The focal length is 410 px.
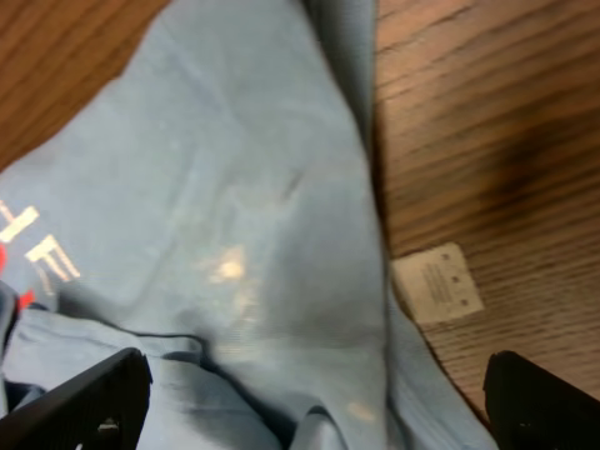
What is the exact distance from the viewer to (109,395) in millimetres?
79

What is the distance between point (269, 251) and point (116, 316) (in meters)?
0.080

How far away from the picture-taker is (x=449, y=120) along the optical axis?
122 mm

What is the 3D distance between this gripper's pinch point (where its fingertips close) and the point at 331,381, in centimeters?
6.5

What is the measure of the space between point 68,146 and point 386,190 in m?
0.134

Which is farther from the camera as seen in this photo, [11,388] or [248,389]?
[11,388]

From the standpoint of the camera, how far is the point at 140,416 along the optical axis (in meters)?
0.093

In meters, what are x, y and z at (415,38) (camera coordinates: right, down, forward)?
(0.034, -0.056, 0.119)

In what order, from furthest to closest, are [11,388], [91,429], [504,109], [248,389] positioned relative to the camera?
[11,388] > [248,389] > [504,109] > [91,429]

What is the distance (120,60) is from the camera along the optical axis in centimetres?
15.6

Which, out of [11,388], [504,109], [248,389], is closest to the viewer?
[504,109]

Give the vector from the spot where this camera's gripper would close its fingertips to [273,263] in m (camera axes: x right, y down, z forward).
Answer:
(-0.014, -0.020, 0.062)

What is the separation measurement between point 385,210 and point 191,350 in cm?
9.9

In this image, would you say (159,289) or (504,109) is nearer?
(504,109)

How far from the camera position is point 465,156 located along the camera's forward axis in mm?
124

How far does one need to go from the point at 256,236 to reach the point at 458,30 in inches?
3.78

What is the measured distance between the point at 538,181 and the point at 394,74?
0.055 metres

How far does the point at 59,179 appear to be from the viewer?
0.180 m

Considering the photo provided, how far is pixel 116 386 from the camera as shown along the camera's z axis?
82 millimetres

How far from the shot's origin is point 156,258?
0.170 meters

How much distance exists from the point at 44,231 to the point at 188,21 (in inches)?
4.63

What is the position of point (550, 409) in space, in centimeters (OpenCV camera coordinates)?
(4.4, 3.2, 6.8)

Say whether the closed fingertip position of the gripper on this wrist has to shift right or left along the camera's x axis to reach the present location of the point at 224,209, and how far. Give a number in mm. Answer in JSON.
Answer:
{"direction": "left", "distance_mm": 33}

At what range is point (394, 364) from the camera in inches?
6.02

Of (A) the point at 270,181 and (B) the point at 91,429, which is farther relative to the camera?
(A) the point at 270,181

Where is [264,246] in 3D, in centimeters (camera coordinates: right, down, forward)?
(-1.3, 0.8, 15.6)

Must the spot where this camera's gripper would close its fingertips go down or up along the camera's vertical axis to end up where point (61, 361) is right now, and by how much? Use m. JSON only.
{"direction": "down", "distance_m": 0.028}
